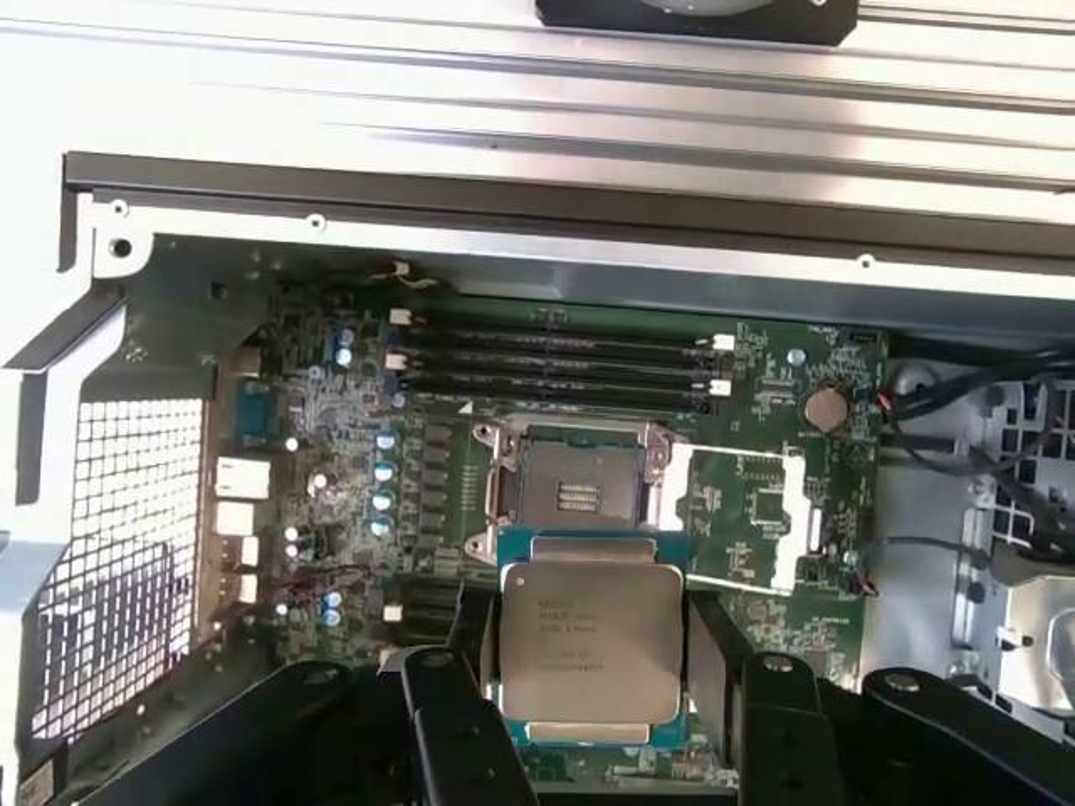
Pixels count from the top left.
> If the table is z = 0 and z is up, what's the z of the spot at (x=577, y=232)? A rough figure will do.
Relative to the table, the height of the spot at (x=577, y=232) is 13 cm.
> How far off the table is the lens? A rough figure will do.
The camera is 29 cm above the table.
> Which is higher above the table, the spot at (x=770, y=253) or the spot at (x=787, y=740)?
Of the spot at (x=770, y=253) and the spot at (x=787, y=740), the spot at (x=787, y=740) is higher.
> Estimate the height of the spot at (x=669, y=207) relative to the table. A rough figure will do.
The spot at (x=669, y=207) is 13 cm above the table.
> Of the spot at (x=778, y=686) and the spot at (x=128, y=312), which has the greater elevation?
Of the spot at (x=778, y=686) and the spot at (x=128, y=312), the spot at (x=778, y=686) is higher.
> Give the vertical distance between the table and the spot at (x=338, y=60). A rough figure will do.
Relative to the table, the height of the spot at (x=338, y=60) is 0 cm.
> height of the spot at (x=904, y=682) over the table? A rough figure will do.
Relative to the table, the height of the spot at (x=904, y=682) is 19 cm.
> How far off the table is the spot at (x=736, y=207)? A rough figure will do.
Relative to the table, the height of the spot at (x=736, y=207) is 13 cm.
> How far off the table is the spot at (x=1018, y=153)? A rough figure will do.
Measured up from the table, the spot at (x=1018, y=153) is at 0 cm.
